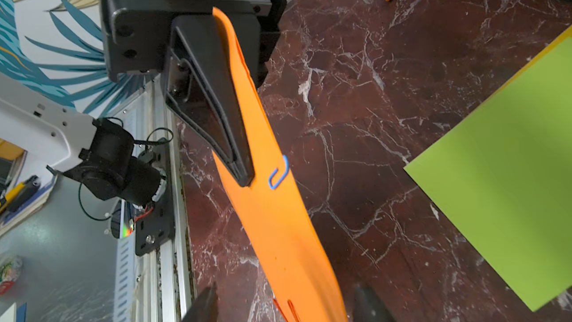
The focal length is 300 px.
Measure how far the blue paperclip at (278, 174) is from the gripper's fingertips.

4.4 cm

